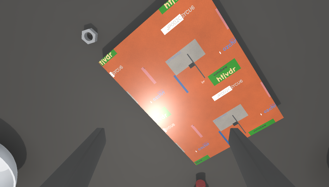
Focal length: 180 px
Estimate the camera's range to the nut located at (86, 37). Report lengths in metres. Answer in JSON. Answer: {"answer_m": 0.227}
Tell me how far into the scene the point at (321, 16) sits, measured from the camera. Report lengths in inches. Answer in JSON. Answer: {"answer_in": 8.5}
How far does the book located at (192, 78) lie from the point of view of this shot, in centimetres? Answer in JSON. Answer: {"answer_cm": 23.1}
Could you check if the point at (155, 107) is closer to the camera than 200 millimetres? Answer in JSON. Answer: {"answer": false}
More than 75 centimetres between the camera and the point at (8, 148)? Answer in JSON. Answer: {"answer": false}
